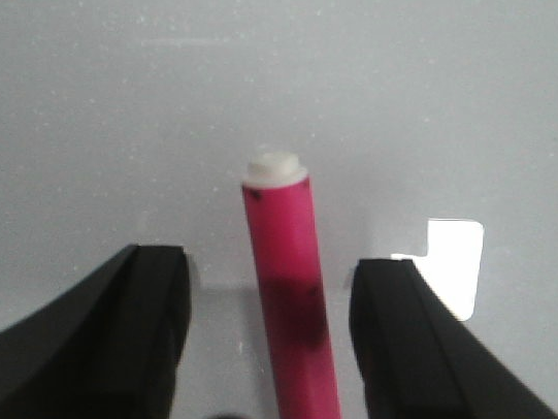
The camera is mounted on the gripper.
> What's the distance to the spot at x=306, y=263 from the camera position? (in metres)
0.116 m
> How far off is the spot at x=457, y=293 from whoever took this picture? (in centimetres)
13.2 cm
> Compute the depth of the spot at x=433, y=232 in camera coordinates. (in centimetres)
12.7 cm
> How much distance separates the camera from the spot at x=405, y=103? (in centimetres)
11.8 cm
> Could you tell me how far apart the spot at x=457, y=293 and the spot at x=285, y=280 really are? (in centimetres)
4.7 cm
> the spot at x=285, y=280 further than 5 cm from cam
yes
